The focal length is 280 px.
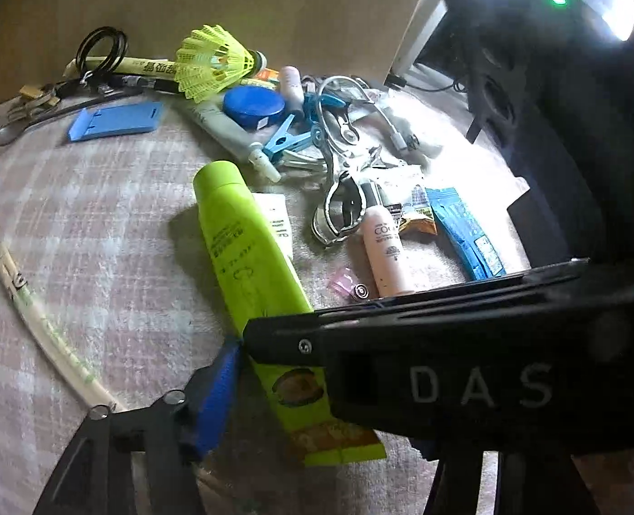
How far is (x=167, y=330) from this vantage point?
0.103 metres

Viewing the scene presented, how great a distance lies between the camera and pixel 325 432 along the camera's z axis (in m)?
0.083

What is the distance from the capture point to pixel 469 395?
45 mm

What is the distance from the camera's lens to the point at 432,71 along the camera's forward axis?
40.9 cm

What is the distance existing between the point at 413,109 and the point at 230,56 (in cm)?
21.1

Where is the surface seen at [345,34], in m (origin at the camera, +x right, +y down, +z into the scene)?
(0.025, -0.197, 0.187)

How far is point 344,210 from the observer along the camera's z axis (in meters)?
0.150

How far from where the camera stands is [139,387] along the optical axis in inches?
3.44

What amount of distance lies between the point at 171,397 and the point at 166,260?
0.066m

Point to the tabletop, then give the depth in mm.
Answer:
(93, 215), 109 mm

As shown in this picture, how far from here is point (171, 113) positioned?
157 millimetres

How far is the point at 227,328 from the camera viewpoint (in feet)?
0.369

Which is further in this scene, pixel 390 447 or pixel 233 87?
pixel 233 87

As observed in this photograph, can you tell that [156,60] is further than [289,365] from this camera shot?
Yes

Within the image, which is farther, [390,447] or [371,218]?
[371,218]

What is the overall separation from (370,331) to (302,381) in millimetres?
45

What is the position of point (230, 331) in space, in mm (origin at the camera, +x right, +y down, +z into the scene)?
(-37, 31, 113)

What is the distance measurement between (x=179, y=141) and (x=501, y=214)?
0.290m
